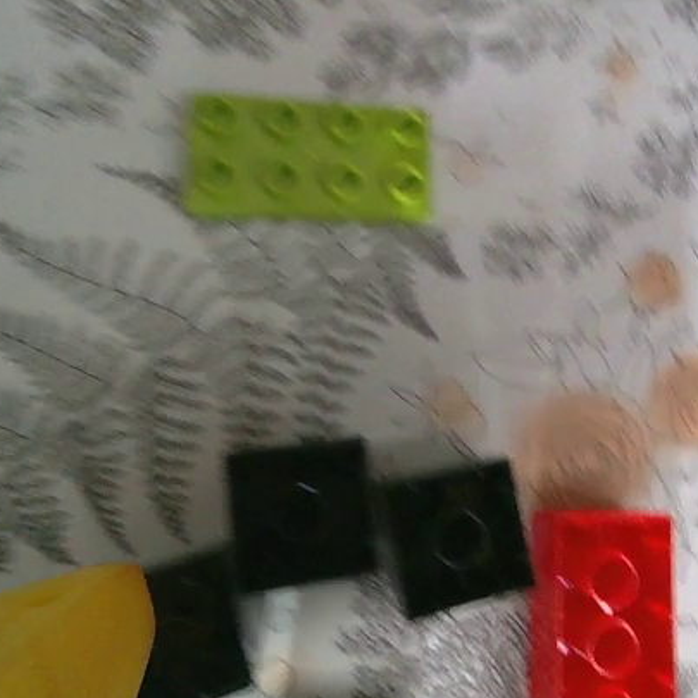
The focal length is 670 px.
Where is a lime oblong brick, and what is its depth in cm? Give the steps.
Pixel: (267, 155)
Opposite edges: (189, 156), (428, 160)
Size in pixels = √((428 - 189)² + (160 - 156)²) = 239 px
Real size ≈ 6.1 cm
Depth = focal length · real size / size in pixels = 670 · 6.1 / 239 = 17.1 cm
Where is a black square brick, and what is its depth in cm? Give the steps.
Pixel: (302, 529)
Opposite edges: (294, 446), (309, 583)
Size in pixels = √((309 - 294)² + (583 - 446)²) = 138 px
Real size ≈ 3.0 cm
Depth = focal length · real size / size in pixels = 670 · 3.0 / 138 = 14.6 cm
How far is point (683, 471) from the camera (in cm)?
19.5
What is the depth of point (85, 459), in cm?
16.2
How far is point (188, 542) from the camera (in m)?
0.164
